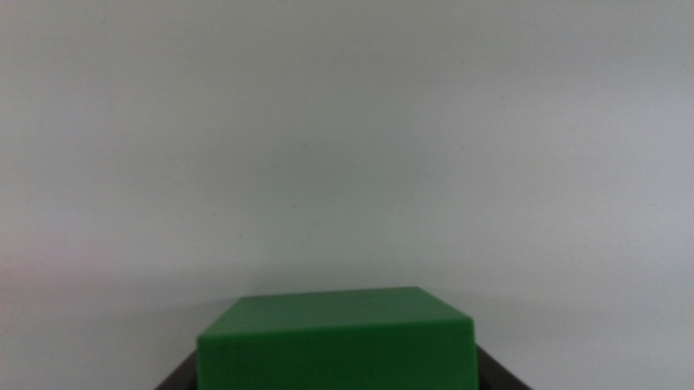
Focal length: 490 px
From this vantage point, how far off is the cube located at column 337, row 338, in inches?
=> About 3.9 in.
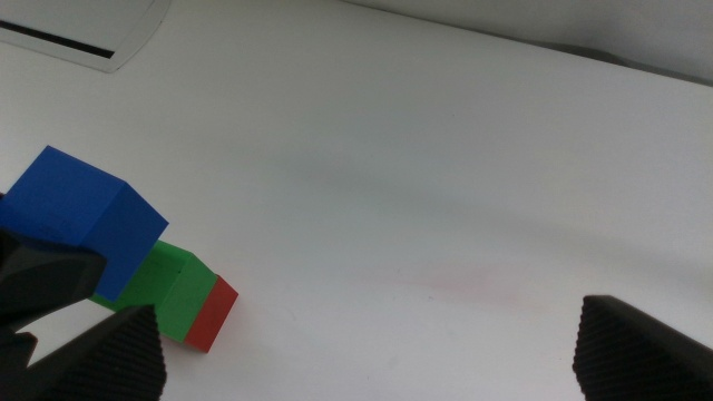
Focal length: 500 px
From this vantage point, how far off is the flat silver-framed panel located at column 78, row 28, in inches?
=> About 22.2 in.
